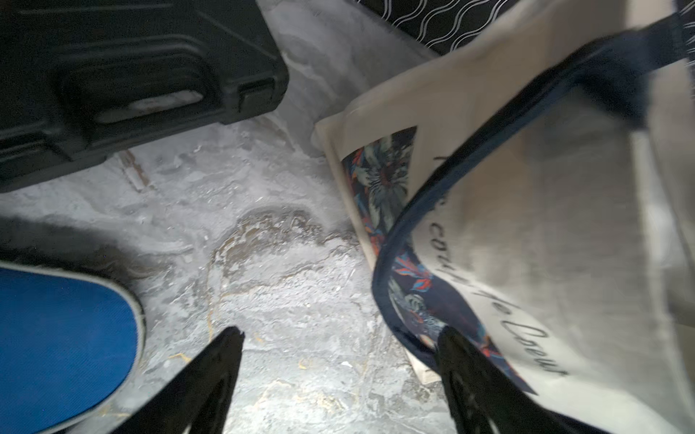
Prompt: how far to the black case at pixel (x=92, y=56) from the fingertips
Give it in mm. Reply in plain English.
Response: Right now, the black case at pixel (x=92, y=56) is 229mm from the gripper tips.

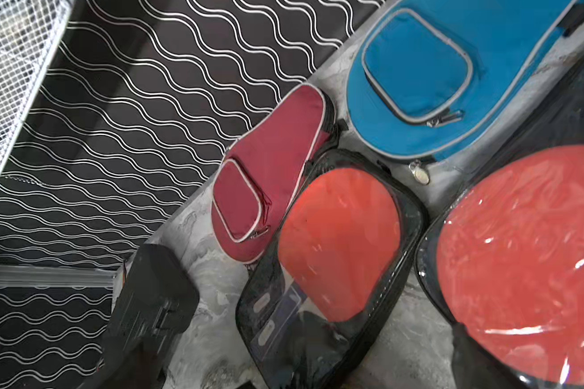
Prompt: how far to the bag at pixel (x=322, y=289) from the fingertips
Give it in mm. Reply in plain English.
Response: Right now, the bag at pixel (x=322, y=289) is 271mm from the gripper tips.

